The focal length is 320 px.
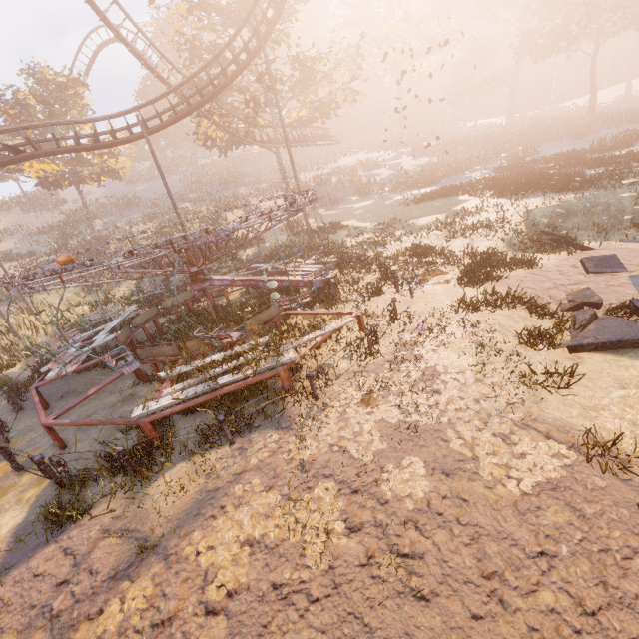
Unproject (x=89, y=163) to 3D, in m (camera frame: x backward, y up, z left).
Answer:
(-32.81, 16.05, 23.64)

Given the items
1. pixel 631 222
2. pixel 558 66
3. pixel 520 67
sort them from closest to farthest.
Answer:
pixel 631 222 → pixel 520 67 → pixel 558 66

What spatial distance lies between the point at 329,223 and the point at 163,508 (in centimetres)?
2036

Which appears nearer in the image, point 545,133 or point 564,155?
point 564,155

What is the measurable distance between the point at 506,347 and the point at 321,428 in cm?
482

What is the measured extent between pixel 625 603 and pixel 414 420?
318 centimetres

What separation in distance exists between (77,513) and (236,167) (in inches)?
2628

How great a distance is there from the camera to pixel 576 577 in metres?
3.73

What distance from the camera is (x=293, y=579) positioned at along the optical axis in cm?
409

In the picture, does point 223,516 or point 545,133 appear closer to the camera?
point 223,516

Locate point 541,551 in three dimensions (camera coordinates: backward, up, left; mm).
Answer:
(-4031, -2929, -2803)

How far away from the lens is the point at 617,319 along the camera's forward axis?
7.29 m

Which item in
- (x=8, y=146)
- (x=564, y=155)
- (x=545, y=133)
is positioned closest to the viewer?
(x=8, y=146)

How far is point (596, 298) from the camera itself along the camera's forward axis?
8.41 meters

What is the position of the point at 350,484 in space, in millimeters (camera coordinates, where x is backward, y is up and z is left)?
(-5102, -2638, -502)

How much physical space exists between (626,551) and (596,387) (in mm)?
3151

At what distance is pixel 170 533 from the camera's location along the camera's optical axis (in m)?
5.11

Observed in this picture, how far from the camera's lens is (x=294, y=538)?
4520 millimetres

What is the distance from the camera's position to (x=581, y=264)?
1080 centimetres

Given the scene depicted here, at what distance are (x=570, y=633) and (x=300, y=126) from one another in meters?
38.4

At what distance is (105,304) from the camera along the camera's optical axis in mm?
20719

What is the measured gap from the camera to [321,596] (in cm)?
385

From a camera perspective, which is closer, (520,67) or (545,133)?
(545,133)
